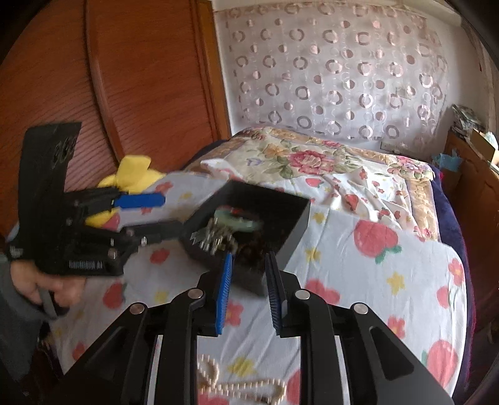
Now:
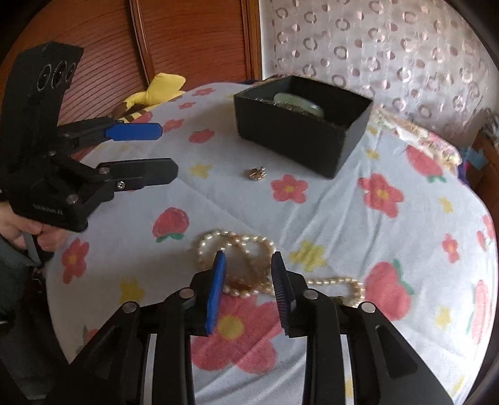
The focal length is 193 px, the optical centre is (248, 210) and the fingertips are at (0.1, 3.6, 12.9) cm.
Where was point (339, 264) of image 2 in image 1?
[265, 372]
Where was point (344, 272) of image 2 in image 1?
[270, 377]
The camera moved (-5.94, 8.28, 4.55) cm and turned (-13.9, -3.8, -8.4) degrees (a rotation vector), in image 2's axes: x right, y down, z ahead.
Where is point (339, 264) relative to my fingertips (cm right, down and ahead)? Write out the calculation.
Same point in image 1: (265, 372)
Lens distortion: too large to triangulate
Depth by eye ~ 12.5 cm
Right of the camera ~ 6.6 cm
Down from the camera ~ 4.0 cm
From the fingertips = (right, down, depth) - fingertips = (6.6, 4.0, 12.5) - (0.1, 3.6, 12.9) = (6.5, 0.4, -0.4) cm
Between the fingers? no
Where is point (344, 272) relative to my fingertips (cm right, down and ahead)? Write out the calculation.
Same point in image 1: (270, 377)
Lens distortion: too large to triangulate
Depth by eye ~ 12.0 cm
Right of the camera ~ 6.8 cm
Down from the camera ~ 4.4 cm
From the fingertips = (right, down, depth) - fingertips = (6.8, 4.4, 12.0) - (0.1, 3.6, 12.9) = (6.7, 0.8, -0.9) cm
Between the fingers? no
